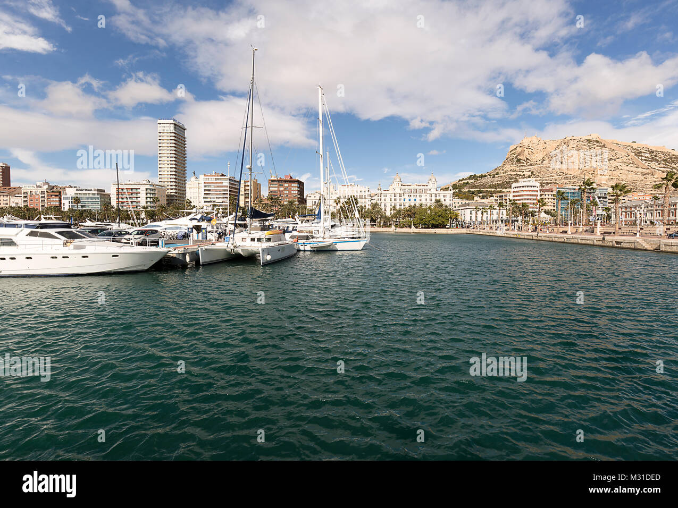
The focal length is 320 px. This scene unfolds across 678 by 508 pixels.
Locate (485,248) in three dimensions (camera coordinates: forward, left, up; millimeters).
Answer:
(68319, -31488, 1053)

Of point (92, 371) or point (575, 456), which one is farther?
point (92, 371)

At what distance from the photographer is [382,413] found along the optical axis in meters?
9.44

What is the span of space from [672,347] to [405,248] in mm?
55862

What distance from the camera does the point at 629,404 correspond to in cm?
986

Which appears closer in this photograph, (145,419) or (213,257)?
(145,419)

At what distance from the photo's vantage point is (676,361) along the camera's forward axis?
12953 mm

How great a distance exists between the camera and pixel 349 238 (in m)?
59.3

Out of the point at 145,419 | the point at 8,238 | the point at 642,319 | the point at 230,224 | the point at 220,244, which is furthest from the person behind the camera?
the point at 230,224

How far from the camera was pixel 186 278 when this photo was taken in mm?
31601

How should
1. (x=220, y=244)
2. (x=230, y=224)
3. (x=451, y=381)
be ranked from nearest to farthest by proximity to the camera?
(x=451, y=381) → (x=220, y=244) → (x=230, y=224)

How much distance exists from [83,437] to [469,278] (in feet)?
102

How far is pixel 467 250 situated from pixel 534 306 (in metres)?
47.3

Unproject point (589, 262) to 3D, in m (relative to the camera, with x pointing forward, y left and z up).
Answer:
(43.89, -34.80, -1.16)

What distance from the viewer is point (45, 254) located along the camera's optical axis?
30.5 metres

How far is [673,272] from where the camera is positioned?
35.1m

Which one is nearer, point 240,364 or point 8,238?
point 240,364

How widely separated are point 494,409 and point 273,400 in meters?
6.84

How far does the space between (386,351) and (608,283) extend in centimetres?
2700

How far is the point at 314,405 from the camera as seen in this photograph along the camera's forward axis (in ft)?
32.3

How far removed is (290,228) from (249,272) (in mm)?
39530

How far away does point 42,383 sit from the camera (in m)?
11.1

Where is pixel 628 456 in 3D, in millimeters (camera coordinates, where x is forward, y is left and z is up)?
(7677, -7024, -4928)
